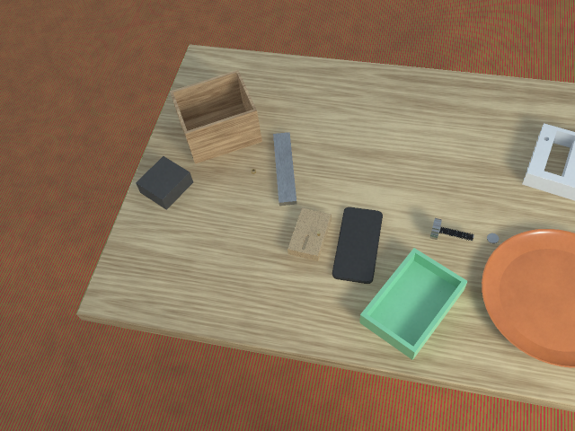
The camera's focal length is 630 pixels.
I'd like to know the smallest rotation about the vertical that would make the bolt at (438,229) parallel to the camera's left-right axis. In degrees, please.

18

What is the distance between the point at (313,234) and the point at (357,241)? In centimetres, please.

8.1

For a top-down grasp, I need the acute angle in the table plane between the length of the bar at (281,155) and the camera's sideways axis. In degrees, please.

86

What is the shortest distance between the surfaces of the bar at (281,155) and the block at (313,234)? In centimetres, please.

2.3

